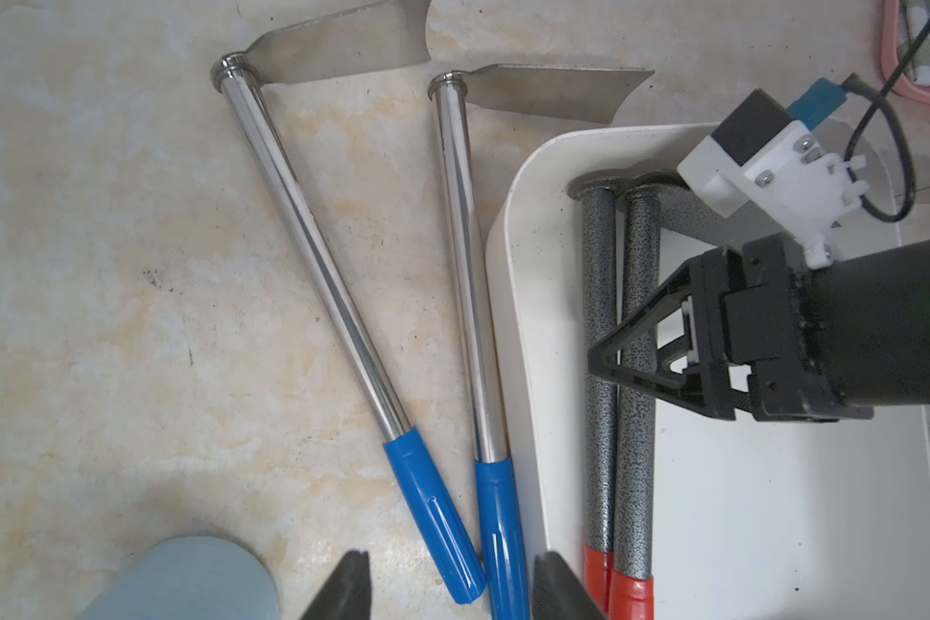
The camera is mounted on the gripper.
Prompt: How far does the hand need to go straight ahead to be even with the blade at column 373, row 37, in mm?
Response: Roughly 239 millimeters.

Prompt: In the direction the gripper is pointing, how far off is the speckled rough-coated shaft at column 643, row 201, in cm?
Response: Estimated 19.9 centimeters.

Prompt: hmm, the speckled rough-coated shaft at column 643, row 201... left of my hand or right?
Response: Confirmed: right.

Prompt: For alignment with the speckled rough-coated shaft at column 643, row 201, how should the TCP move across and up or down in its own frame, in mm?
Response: The gripper should go 133 millimeters right and 40 millimeters up.

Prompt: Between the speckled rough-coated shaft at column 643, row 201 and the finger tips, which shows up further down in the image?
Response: The finger tips are further down in the image.

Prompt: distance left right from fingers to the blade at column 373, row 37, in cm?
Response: Roughly 3.8 centimeters left for the blade at column 373, row 37.

